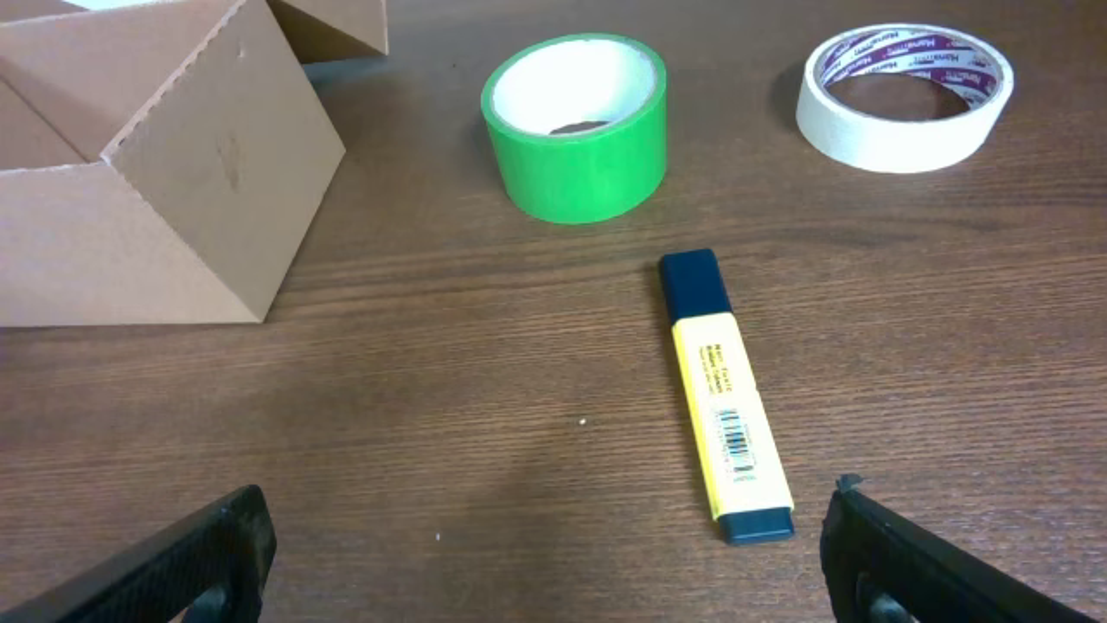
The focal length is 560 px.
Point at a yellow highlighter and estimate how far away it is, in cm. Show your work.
Location: (739, 461)
Edge pixels: (689, 404), (757, 389)
Span in the image = sqrt((757 - 689)**2 + (404 - 389)**2) = 70 px
Physical span ~ 2.4 cm
Distance = focal length * physical span / span in the image = 560 * 2.4 / 70 = 19.2 cm
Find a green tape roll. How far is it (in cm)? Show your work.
Location: (575, 94)
Edge pixels: (573, 35), (573, 222)
Span in the image = 222 - 35 = 187 px
Physical span ~ 9.7 cm
Distance = focal length * physical span / span in the image = 560 * 9.7 / 187 = 29.0 cm
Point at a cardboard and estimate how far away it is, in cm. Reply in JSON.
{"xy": [170, 147], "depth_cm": 22.4}
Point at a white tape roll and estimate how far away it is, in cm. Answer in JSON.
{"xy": [931, 52], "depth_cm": 29.2}
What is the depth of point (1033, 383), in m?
0.20
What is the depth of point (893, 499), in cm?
18.5
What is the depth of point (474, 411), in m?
0.23
